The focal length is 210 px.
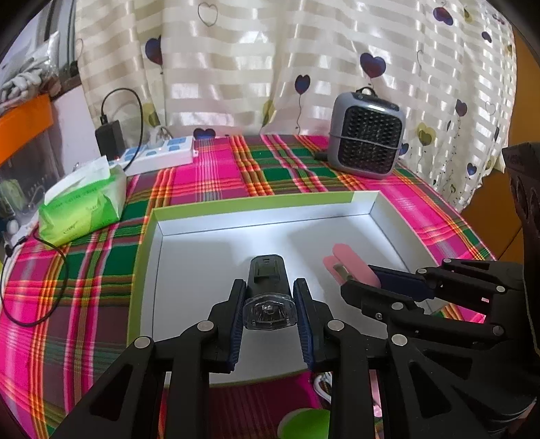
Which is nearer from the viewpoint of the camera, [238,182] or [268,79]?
[238,182]

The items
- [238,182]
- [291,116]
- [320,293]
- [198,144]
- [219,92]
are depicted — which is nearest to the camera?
[320,293]

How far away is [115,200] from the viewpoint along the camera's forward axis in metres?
0.195

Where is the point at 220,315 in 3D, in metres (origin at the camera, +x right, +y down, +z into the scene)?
(-0.022, 0.042, 0.085)

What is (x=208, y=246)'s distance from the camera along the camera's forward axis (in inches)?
7.43

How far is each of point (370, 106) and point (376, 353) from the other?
30.1cm

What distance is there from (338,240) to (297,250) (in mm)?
47

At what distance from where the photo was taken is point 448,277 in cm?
9.5

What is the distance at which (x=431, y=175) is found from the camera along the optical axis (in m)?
0.572

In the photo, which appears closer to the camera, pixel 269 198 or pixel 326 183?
pixel 269 198

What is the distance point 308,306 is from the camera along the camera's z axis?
9.0cm

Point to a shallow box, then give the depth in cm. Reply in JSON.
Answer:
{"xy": [255, 201], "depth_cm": 19.5}

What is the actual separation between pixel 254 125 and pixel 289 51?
0.587 feet

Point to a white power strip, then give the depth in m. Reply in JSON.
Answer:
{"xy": [159, 155], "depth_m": 0.295}

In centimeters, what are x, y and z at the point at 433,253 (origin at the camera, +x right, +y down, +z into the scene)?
(20.1, 3.9, 20.1)

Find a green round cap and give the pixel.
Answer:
(307, 427)

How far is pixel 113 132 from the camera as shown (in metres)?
0.259

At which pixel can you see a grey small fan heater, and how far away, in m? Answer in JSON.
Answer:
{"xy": [367, 141], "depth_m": 0.277}

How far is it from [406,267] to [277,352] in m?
0.155

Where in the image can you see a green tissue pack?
(83,203)

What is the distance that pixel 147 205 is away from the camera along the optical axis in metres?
0.232

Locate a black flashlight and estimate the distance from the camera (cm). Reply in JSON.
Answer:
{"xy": [267, 272], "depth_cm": 12.5}

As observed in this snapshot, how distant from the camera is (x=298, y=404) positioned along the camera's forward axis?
0.095 m
